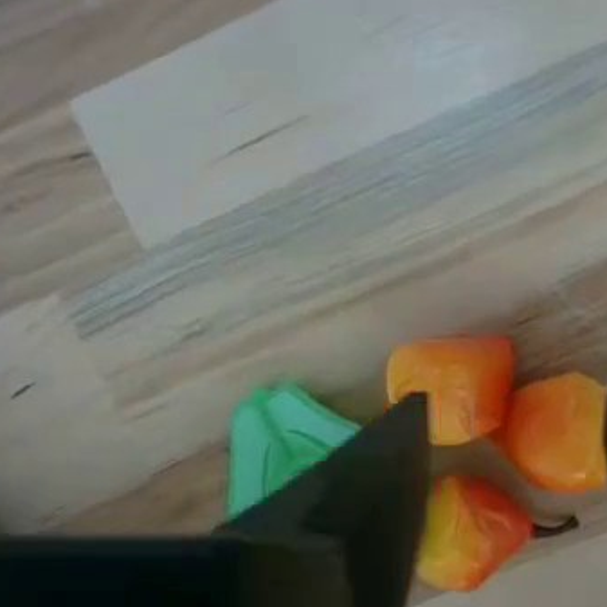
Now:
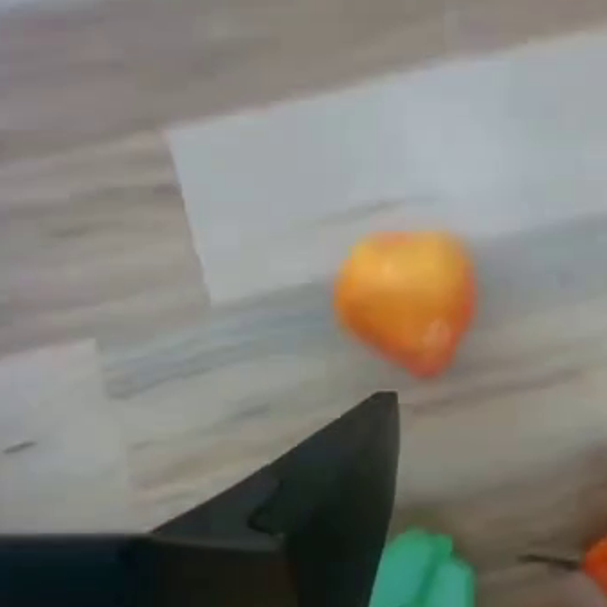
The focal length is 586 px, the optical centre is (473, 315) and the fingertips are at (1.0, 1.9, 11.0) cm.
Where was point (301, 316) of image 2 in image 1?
[220, 244]
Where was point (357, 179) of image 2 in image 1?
[238, 114]
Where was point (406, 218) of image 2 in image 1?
[291, 141]
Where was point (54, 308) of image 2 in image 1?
[17, 273]
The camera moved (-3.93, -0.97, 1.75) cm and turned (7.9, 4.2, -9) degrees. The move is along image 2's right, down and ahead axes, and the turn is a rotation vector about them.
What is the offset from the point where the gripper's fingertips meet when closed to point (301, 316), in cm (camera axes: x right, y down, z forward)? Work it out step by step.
Match in image 1: (220, 244)
Lens distortion: small
With the camera's turn undone = (220, 244) rotated by (-7.9, -4.2, 9) degrees = (179, 281)
Shift in x = 179 - 301 = -122 px
Pixels from centre = 179 - 473 = -294 px
Depth = (focal length × move right - pixels from centre × move ahead) / shift = (586 × (-3.93) - (-294) × 1.75) / (-122) = (-2302.98 - (-514.5)) / (-122) = -1788.48 / (-122) = 14.7 cm
Right of the camera = (x - centre x) × depth / focal length = (301 - 473) × 14.7 / 586 = -4.3 cm
Down from the camera = (y - centre y) × depth / focal length = (316 - 315) × 14.7 / 586 = 0.0 cm
Offset = (right, down, depth) - fingertips = (-4.3, 0.0, 14.7) - (1.0, 1.9, 11.0) = (-5.3, -1.9, 3.7) cm
Between the fingers? no
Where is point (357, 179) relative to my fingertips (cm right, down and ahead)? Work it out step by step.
Match in image 1: (238, 114)
Lens distortion: small
With the camera's turn undone = (238, 114) rotated by (-7.9, -4.2, 9) degrees = (226, 159)
Shift in x = 226 - 357 = -131 px
Pixels from centre = 226 - 473 = -247 px
Depth = (focal length × move right - pixels from centre × move ahead) / shift = (586 × (-3.93) - (-247) × 1.75) / (-131) = (-2302.98 - (-432.25)) / (-131) = -1870.73 / (-131) = 14.3 cm
Right of the camera = (x - centre x) × depth / focal length = (357 - 473) × 14.3 / 586 = -2.8 cm
Down from the camera = (y - centre y) × depth / focal length = (179 - 315) × 14.3 / 586 = -3.3 cm
Offset = (right, down, depth) - fingertips = (-2.8, -3.3, 14.3) - (1.0, 1.9, 11.0) = (-3.8, -5.2, 3.3) cm
Between the fingers? no
